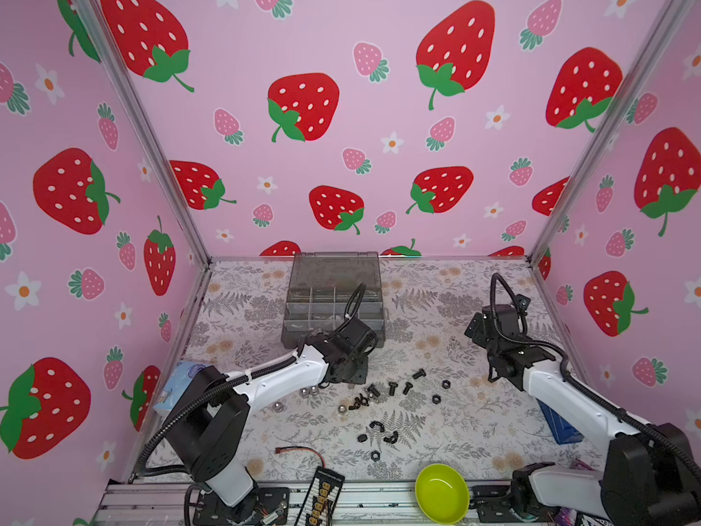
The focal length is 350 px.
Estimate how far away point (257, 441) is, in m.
0.845
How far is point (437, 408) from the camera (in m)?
0.901
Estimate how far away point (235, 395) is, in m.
0.467
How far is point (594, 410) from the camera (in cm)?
48.9
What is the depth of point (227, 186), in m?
1.062
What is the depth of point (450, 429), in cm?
86.2
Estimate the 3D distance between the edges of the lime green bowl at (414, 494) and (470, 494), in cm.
11.7
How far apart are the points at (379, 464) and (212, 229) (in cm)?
89.1
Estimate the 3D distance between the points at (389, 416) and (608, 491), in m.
0.497
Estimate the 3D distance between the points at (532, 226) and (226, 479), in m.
1.142
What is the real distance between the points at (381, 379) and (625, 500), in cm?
58.1
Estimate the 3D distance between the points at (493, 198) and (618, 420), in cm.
79.1
